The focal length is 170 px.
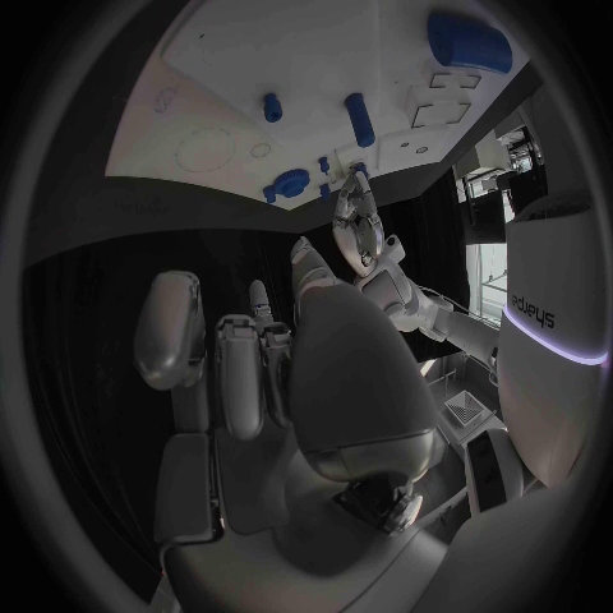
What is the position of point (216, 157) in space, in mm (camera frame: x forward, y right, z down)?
(146, -91, -127)

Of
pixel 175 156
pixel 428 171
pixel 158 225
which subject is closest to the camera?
pixel 175 156

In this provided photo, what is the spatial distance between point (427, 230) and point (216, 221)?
1493mm

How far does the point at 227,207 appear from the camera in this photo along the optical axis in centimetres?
28.3

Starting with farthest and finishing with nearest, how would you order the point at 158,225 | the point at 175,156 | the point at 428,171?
1. the point at 428,171
2. the point at 158,225
3. the point at 175,156

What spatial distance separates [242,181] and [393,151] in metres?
0.238

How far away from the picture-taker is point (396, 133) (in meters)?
0.169

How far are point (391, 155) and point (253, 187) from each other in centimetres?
23.1

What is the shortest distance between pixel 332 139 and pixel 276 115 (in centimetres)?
12.2

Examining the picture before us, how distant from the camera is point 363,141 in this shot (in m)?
0.109

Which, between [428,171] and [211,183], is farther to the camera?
[428,171]

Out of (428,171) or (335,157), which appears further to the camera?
(428,171)

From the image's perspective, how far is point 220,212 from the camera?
0.947ft

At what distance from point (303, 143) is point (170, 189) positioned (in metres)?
0.164

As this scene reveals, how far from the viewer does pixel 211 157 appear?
0.466 feet

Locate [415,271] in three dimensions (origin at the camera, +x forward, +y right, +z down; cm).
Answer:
(123.6, 95.0, -22.7)

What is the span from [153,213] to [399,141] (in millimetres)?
361

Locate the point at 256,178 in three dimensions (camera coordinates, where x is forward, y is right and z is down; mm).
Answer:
(220, -65, -148)

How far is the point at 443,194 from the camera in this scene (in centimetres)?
102.8

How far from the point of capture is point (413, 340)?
1274mm

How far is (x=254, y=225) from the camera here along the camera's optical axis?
456mm

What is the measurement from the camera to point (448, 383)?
212.7 cm

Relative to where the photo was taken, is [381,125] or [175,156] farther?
[381,125]
